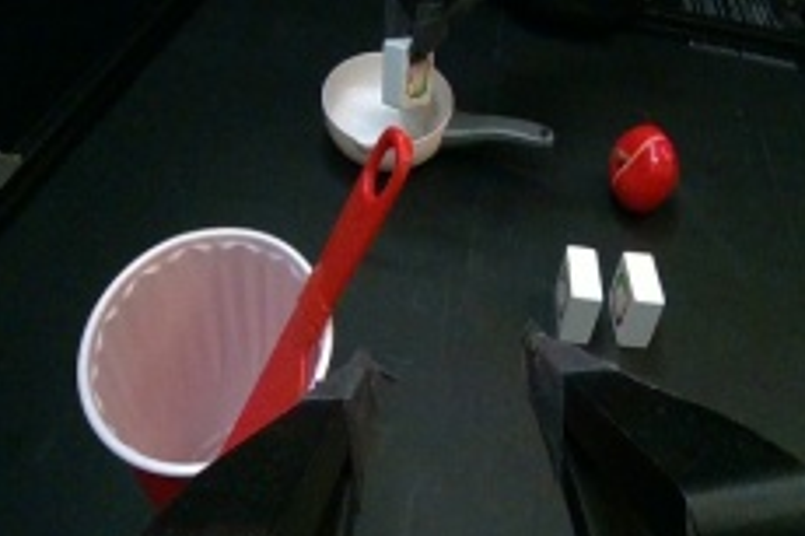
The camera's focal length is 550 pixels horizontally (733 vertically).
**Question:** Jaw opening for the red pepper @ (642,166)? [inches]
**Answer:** Approx. 2.1 inches.

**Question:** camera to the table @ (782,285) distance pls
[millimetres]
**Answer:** Approx. 450 millimetres.

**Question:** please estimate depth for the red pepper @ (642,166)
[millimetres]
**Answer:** Approx. 456 millimetres.

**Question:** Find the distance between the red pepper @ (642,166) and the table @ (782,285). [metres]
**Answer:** Approx. 0.137 metres.

